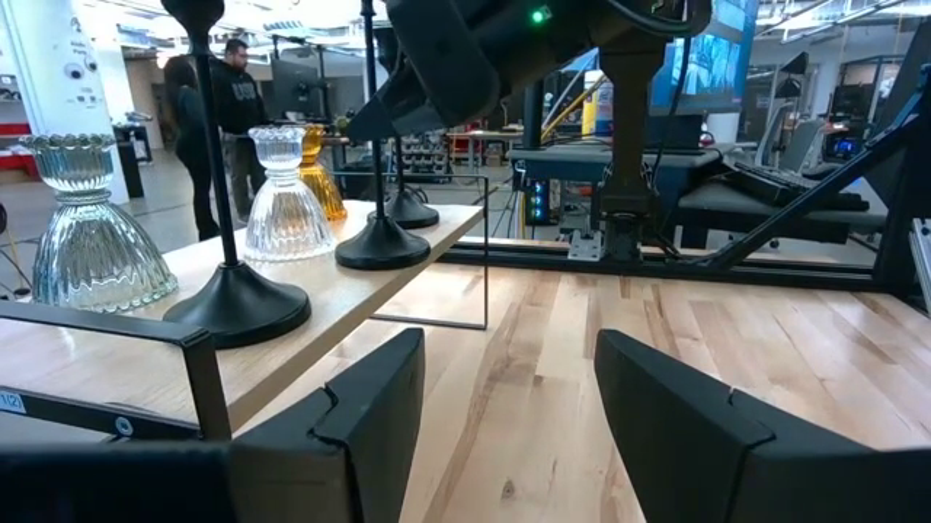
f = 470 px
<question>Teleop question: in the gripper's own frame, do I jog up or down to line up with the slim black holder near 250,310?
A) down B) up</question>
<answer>A</answer>
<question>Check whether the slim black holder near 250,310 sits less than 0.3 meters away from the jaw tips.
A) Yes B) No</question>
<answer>A</answer>
